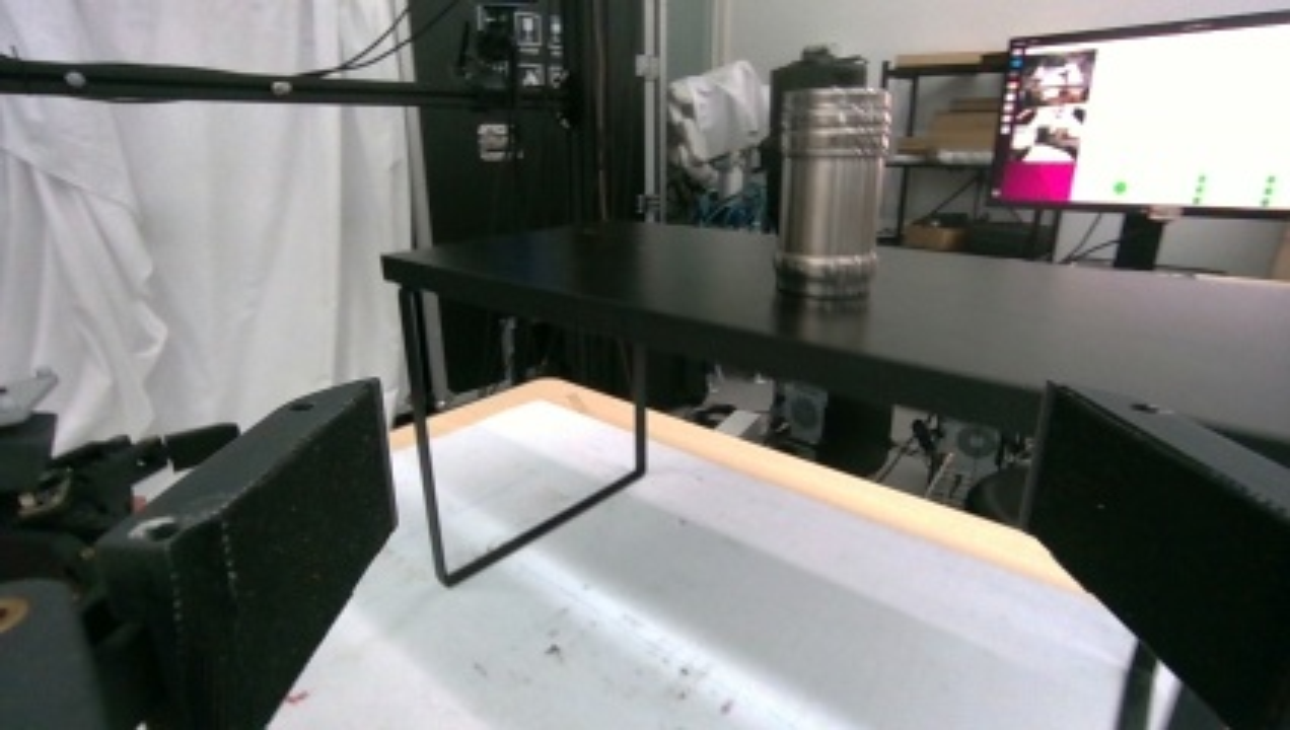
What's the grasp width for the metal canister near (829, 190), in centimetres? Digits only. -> 3.7
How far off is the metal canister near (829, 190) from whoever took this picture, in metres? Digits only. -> 0.254
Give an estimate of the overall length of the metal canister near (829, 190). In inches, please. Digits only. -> 3.0
